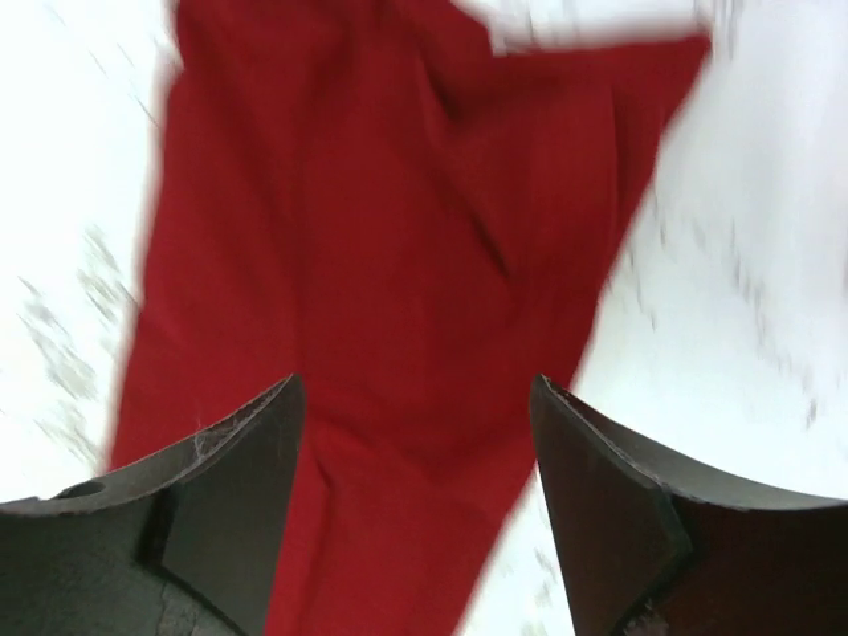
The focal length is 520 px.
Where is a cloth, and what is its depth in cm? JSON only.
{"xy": [396, 239], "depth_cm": 23.9}
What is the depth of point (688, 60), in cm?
23.6
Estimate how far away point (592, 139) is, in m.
0.237
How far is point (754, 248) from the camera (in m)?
0.240
